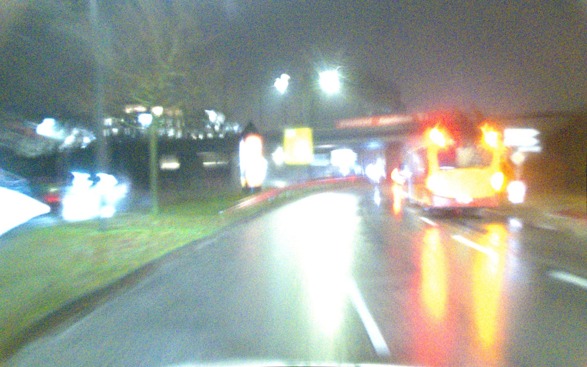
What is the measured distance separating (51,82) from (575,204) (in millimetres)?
22796

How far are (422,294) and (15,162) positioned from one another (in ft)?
123

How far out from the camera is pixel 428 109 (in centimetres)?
5702

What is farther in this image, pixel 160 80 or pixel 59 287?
pixel 160 80

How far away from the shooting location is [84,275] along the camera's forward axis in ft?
22.4

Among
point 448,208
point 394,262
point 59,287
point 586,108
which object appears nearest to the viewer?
point 59,287

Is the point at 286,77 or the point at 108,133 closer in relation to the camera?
the point at 108,133

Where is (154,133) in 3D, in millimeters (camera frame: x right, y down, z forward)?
(-5047, -1576, 17275)

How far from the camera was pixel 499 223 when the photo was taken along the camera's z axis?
59.2ft

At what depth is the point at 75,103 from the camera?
1659cm

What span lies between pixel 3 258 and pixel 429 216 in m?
13.2

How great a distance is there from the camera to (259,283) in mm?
6992

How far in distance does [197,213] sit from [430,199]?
8737 mm

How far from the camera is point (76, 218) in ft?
50.1

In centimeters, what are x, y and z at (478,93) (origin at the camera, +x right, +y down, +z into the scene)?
(802, -369, 2200)

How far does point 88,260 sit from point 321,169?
38326mm

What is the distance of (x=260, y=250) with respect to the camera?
1012cm

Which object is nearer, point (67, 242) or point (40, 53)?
point (40, 53)

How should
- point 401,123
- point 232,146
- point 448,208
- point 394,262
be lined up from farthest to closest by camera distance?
point 232,146 → point 401,123 → point 448,208 → point 394,262

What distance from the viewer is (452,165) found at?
1825 cm

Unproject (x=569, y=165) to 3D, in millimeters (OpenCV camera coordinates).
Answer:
(22611, -1175, 41201)

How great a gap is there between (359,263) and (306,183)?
3755 cm

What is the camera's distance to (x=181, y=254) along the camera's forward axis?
9439 millimetres
